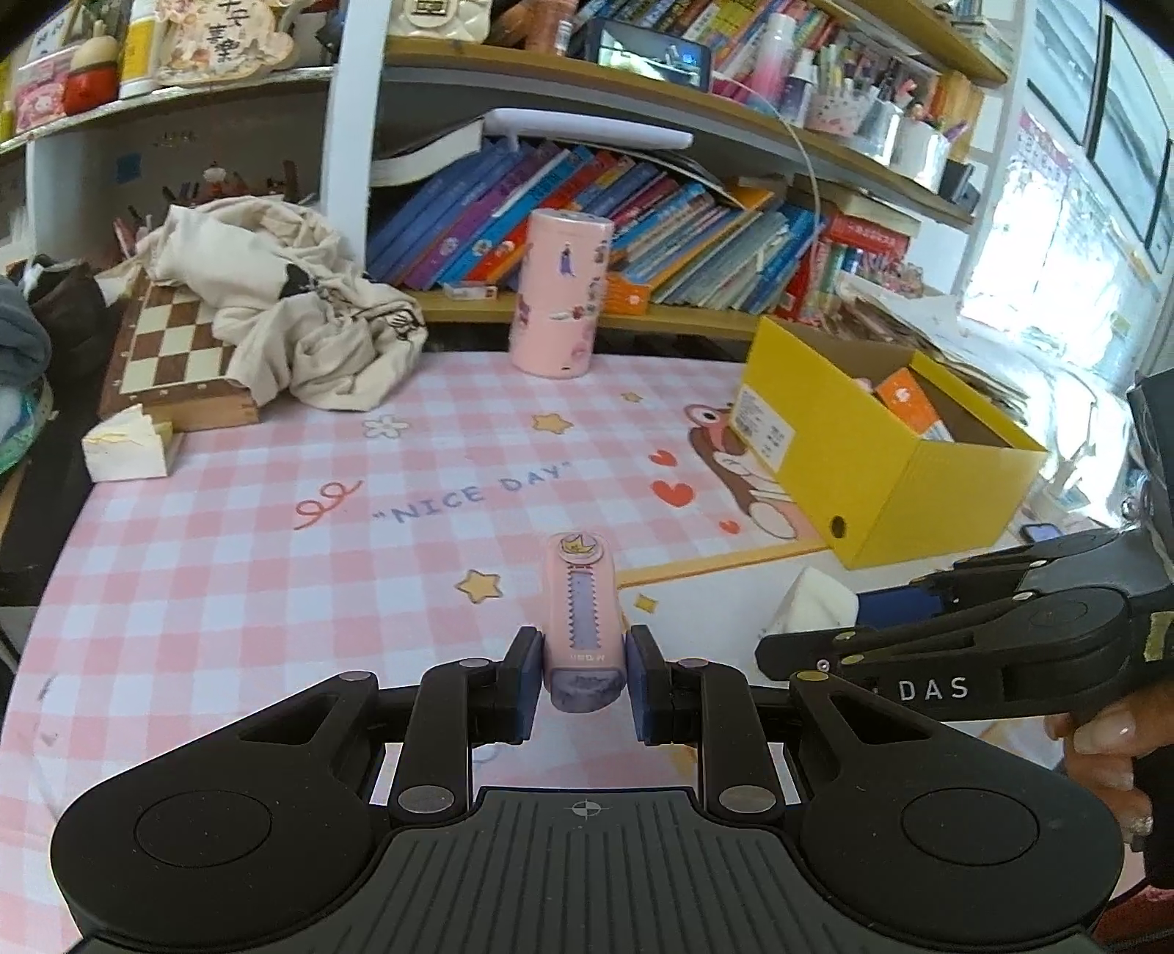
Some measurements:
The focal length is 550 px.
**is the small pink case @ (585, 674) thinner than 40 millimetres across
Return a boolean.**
true

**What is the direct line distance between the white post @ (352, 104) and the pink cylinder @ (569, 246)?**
254 millimetres

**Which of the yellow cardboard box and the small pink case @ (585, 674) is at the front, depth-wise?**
the small pink case

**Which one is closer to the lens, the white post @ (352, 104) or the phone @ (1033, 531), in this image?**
the white post

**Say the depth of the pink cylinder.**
465 millimetres

